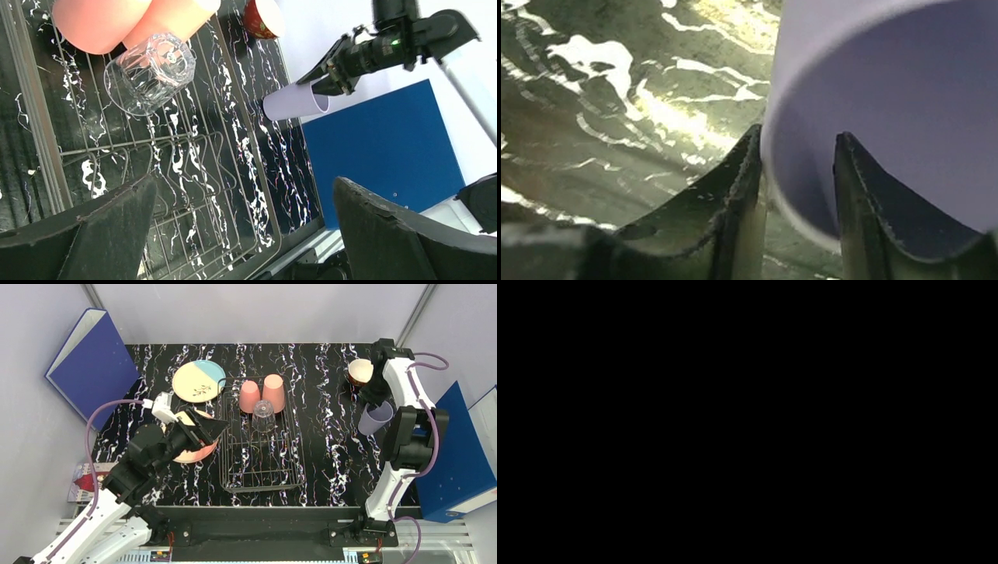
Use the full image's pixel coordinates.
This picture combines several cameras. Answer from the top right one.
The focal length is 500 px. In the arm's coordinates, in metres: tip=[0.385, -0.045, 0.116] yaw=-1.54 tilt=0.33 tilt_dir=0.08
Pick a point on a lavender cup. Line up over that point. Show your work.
Lavender cup: pixel (942, 85)
Spot straight below the gripper: (800, 141)
Error right in the picture ~ 0.050 m
Error up in the picture ~ -0.003 m
Picture right, in the arm's axes = (cos(yaw), sin(yaw)) = (cos(-1.54), sin(-1.54)) = (0.031, -1.000)
Picture up, in the arm's axes = (-sin(yaw), cos(yaw)) = (1.000, 0.031)
Move = error right * picture right + error up * picture up = 0.050 * (0.031, -1.000) + (-0.003) * (1.000, 0.031) = (-0.001, -0.050) m
New position = tip + move = (0.385, -0.045) + (-0.001, -0.050) = (0.384, -0.095) m
Length of the move = sqrt((-0.001)**2 + (-0.050)**2) = 0.050 m
Lined up already (within 0.02 m)? 0.050 >= 0.02, so no
